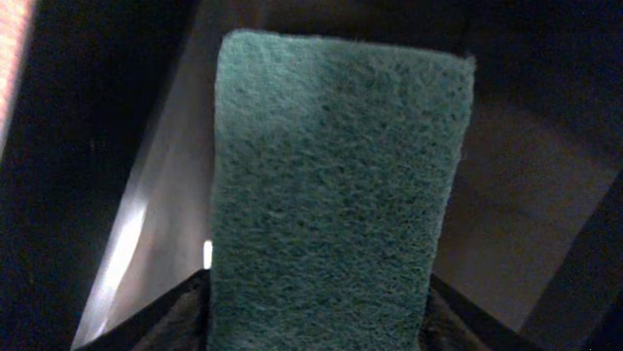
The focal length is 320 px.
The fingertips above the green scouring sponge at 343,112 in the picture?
no
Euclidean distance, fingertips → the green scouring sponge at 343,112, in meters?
about 0.054 m
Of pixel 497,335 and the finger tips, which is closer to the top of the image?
the finger tips
